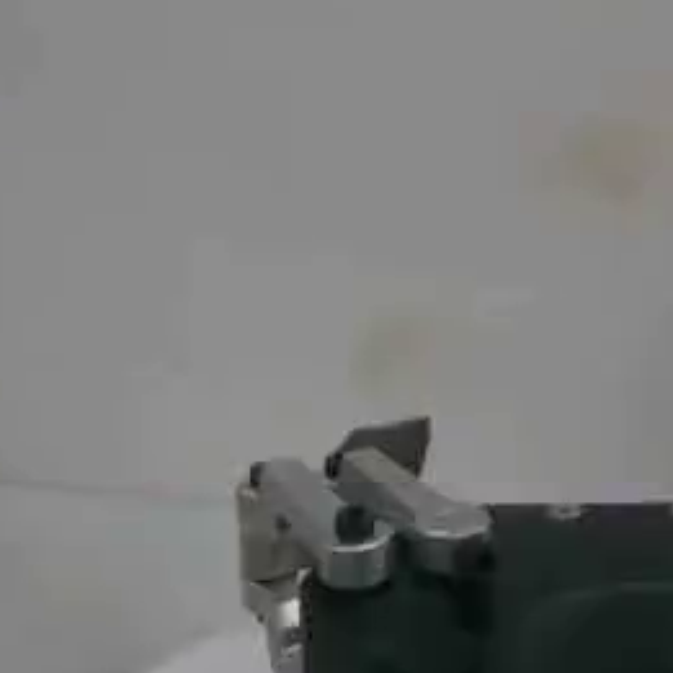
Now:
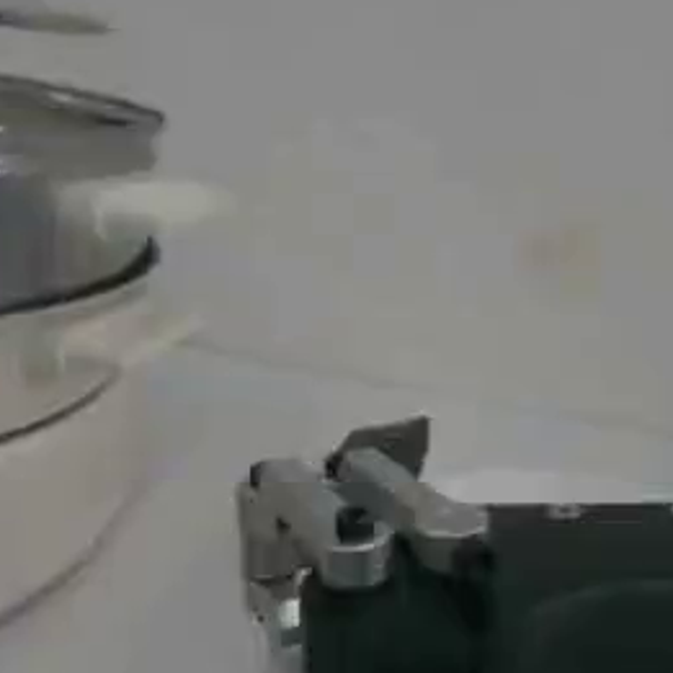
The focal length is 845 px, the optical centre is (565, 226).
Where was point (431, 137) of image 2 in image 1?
[251, 250]
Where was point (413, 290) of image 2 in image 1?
[239, 407]
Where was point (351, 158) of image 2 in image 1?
[167, 275]
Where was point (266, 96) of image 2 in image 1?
[72, 215]
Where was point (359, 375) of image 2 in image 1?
[184, 501]
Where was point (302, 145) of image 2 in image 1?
[113, 264]
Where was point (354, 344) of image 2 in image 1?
[177, 468]
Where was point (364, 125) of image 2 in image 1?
[179, 240]
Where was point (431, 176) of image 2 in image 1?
[253, 289]
